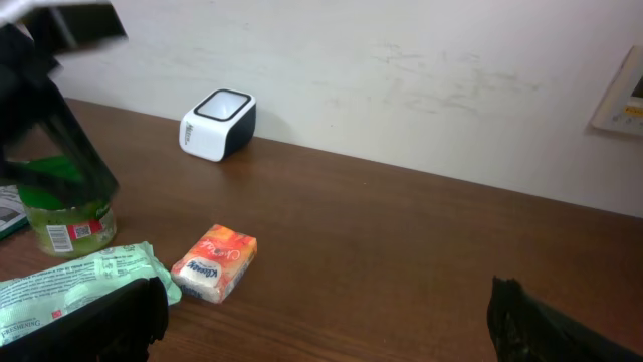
1. Quick check: fingertips to the orange packet, along the approach axis, how far?
A) 13.1 in
B) 6.4 in
B) 6.4 in
2. Tell me which way, left or right, the TCP should go for the orange packet.
A) left
B) right
A) left
